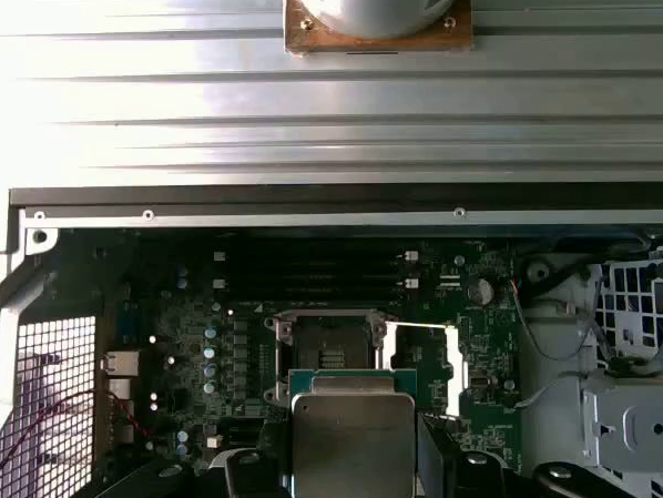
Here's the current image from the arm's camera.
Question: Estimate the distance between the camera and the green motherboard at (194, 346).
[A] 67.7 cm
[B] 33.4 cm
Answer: B

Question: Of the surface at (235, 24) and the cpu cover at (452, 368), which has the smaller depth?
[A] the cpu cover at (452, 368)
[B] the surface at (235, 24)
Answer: A

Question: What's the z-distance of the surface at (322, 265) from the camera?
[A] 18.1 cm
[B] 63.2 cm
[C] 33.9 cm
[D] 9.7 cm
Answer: C

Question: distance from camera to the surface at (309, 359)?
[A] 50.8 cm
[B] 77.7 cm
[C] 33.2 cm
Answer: C

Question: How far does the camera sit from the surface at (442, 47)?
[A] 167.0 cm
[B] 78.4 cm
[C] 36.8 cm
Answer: C

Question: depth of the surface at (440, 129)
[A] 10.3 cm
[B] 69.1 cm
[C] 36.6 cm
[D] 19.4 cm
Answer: C

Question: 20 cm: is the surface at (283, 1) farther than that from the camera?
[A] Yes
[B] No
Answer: A

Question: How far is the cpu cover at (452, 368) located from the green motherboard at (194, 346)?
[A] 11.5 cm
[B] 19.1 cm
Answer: B

